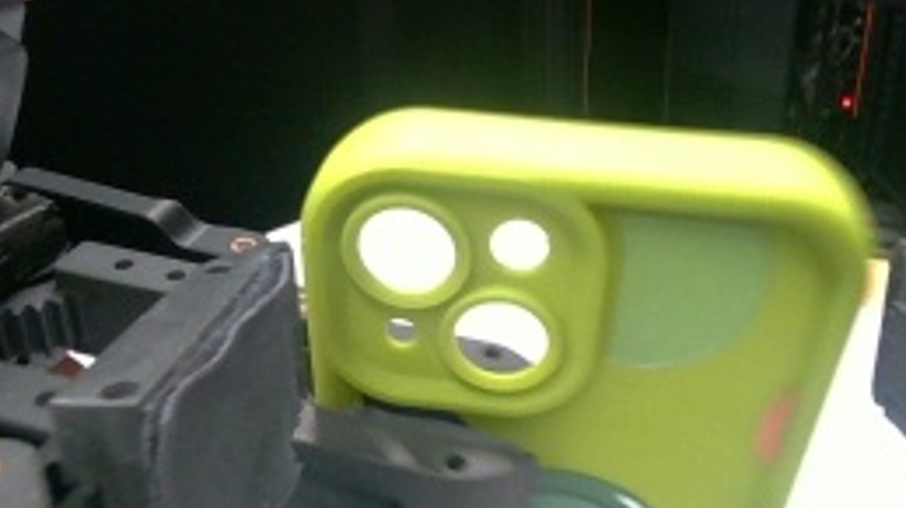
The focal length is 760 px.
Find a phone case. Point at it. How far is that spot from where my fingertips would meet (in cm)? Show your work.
Where the fingertips would meet: pixel (583, 278), depth ≈ 11.2 cm
Phone case: pixel (589, 278), depth ≈ 8.1 cm
Forward = object depth - fingertip depth = 8.1 - 11.2 = -3.1 cm
Right of the fingertips ≈ -0.2 cm
Down from the fingertips ≈ -0.2 cm
Straight-line distance = sqrt(forward^2 + right^2 + down^2) = sqrt((-3.1)^2 + (-0.2)^2 + (-0.2)^2) = 3.1 cm
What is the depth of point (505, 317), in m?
0.09
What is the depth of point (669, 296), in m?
0.08
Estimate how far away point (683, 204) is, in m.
0.08
